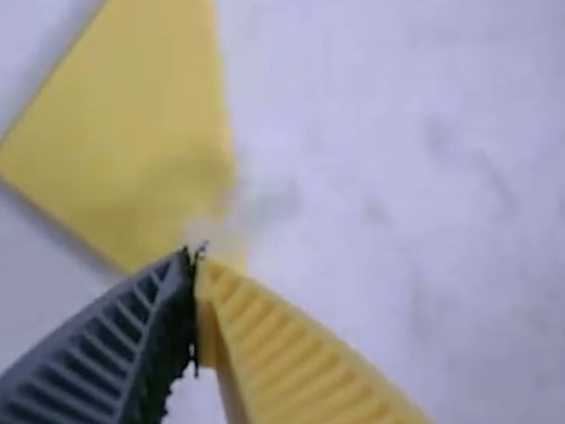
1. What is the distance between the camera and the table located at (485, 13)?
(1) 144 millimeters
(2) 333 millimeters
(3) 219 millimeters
(1) 144 millimeters
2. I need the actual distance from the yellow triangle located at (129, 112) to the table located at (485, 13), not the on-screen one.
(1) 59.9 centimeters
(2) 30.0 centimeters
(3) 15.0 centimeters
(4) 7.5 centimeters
(4) 7.5 centimeters
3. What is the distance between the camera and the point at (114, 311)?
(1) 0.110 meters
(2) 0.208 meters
(1) 0.110 meters
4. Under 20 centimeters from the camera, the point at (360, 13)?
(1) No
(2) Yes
(2) Yes
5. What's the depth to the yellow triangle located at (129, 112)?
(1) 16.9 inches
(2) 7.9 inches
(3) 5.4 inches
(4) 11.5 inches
(3) 5.4 inches
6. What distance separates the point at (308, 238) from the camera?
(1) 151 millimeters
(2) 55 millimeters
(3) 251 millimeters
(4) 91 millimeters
(1) 151 millimeters
